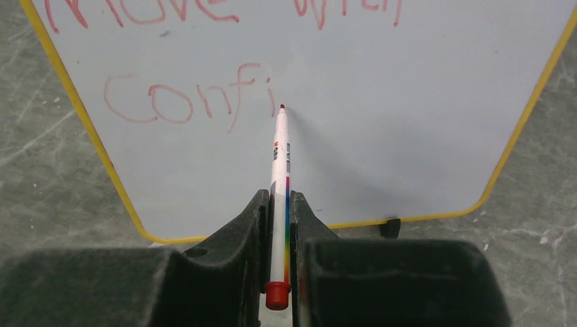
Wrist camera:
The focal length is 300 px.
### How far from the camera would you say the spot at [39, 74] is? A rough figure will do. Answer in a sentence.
The image puts the spot at [39, 74] at a depth of 352 mm.

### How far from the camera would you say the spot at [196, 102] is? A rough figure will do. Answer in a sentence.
The image puts the spot at [196, 102] at a depth of 212 mm.

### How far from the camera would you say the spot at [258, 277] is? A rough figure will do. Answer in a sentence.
The image puts the spot at [258, 277] at a depth of 98 mm.

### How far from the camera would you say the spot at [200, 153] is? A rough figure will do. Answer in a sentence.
The image puts the spot at [200, 153] at a depth of 239 mm.

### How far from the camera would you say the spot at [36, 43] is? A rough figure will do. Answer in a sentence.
The image puts the spot at [36, 43] at a depth of 363 mm.

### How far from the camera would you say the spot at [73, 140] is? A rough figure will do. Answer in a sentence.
The image puts the spot at [73, 140] at a depth of 334 mm.

